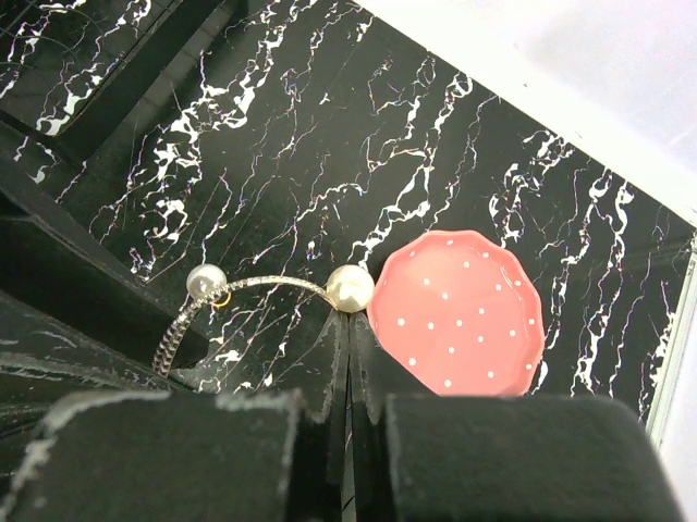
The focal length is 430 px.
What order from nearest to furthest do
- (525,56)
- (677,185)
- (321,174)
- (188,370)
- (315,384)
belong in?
(315,384) < (188,370) < (321,174) < (525,56) < (677,185)

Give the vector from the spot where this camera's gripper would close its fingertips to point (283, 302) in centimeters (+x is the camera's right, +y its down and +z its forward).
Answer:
(-6.5, 1.7, 26.6)

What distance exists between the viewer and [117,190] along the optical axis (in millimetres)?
396

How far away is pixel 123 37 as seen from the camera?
421mm

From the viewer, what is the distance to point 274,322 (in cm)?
41.1

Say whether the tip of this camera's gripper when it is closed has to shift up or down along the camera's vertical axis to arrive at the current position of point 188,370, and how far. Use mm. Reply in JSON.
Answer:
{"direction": "down", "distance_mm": 76}

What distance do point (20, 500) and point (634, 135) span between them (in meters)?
0.649

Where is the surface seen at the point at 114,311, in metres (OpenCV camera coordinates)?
(-0.063, 0.012, 0.112)

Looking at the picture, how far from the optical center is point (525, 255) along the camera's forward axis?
0.492m

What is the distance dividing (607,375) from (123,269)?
0.536 metres

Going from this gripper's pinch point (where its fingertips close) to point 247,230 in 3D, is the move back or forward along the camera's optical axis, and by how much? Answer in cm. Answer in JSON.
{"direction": "forward", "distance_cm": 27.0}

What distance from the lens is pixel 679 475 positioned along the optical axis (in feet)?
1.574

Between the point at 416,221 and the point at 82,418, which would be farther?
the point at 416,221

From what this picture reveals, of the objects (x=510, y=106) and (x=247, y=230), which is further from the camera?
(x=510, y=106)

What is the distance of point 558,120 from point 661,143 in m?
0.126

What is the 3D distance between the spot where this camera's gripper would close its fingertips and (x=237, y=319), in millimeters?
277

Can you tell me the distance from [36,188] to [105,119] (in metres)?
0.313

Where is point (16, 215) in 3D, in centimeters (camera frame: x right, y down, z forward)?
(-7.3, -1.1, 9.1)

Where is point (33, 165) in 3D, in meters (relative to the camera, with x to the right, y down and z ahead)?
(-0.289, -0.091, 0.382)

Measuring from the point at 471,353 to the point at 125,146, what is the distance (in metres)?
0.400

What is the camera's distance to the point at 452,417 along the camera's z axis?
0.108 feet

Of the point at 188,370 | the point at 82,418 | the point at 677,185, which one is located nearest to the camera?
the point at 82,418

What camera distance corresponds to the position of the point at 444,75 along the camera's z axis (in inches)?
19.98

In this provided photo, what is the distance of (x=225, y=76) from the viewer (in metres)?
0.440

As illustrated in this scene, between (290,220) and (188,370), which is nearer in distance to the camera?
(188,370)

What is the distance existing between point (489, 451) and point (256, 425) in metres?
0.017

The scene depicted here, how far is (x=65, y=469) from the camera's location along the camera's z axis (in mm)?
30
